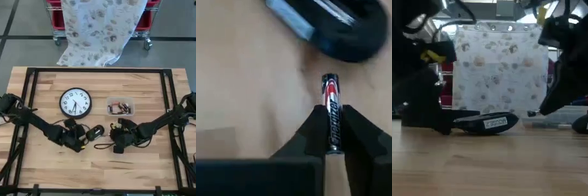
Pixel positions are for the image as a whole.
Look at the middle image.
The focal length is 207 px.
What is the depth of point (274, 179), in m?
0.03
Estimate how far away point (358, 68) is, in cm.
14.8
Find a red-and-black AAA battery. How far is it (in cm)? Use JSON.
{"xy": [329, 94], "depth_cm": 10.3}
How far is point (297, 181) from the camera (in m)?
0.03
